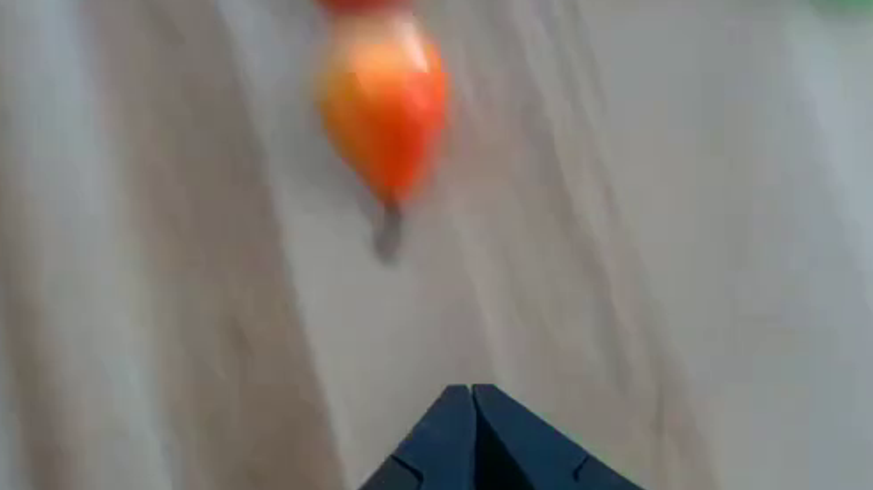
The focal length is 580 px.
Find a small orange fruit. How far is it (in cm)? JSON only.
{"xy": [383, 85], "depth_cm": 12.6}
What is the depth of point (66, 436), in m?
0.156
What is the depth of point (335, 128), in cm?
13.3
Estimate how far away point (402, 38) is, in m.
0.130
